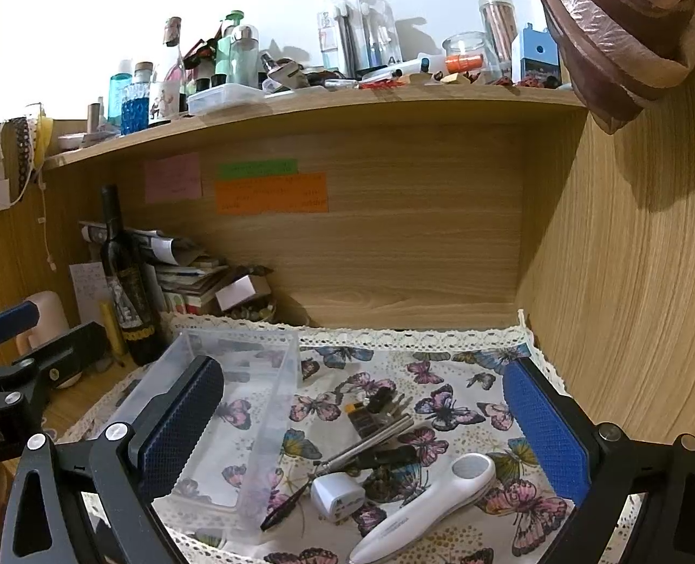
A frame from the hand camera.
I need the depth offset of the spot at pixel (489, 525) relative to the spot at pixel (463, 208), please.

about -29.0 centimeters

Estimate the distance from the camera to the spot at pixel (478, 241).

about 50.7 centimeters

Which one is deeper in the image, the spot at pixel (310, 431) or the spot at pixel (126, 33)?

the spot at pixel (126, 33)

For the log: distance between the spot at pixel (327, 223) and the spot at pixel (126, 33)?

about 67.6 centimeters

